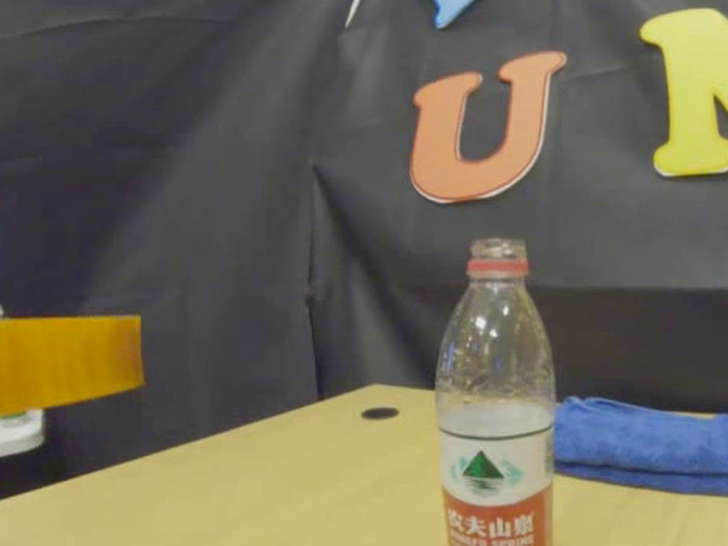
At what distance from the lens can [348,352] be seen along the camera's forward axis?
89.2 centimetres

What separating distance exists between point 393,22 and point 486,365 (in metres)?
1.050

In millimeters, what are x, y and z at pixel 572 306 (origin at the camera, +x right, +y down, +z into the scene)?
(258, 45, 582)

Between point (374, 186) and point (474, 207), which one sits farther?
point (374, 186)

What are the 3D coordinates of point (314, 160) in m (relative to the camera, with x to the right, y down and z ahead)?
(-0.115, -0.256, 1.003)

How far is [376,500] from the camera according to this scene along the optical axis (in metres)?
0.383

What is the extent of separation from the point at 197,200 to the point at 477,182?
1.742 feet

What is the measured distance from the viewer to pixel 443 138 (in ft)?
2.622

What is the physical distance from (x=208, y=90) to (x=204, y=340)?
56.8 cm

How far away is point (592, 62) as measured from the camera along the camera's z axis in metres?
0.615

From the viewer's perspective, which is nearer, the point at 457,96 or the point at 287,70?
the point at 457,96

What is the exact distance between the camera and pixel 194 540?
337 mm

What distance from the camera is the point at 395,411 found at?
66.9 cm

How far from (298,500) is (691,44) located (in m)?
0.742

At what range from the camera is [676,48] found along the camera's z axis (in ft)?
1.669

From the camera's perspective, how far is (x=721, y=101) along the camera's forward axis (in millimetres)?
460

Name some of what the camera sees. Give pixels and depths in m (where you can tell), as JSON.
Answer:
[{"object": "clear plastic water bottle", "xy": [494, 405]}, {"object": "folded blue towel", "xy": [713, 449], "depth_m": 0.316}]

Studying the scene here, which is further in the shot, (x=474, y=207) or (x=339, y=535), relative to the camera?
(x=474, y=207)
